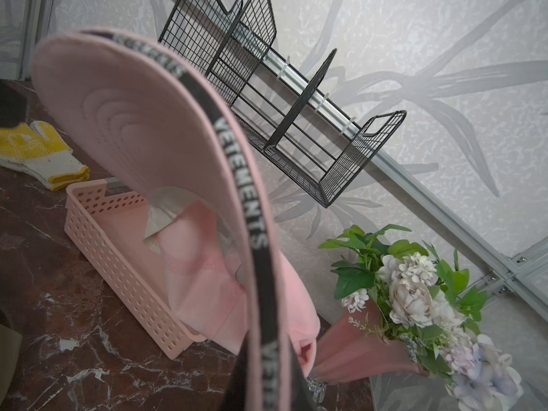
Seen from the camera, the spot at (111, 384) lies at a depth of 27.9 centimetres.
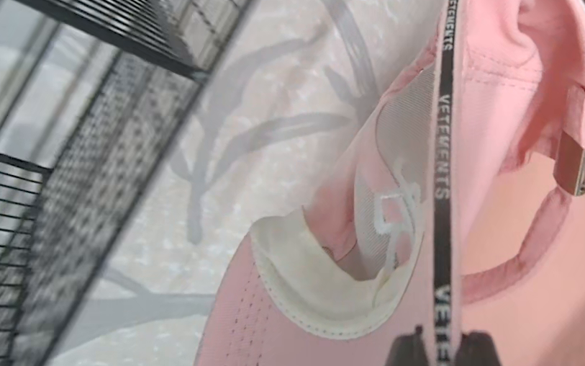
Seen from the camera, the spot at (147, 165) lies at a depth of 18.7 centimetres.
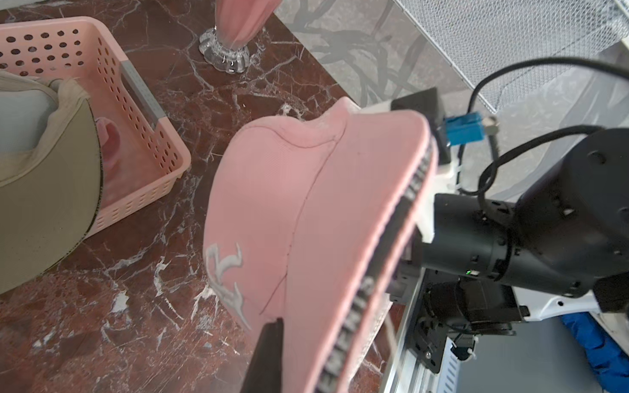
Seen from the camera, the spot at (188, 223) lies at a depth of 37.0 centimetres.
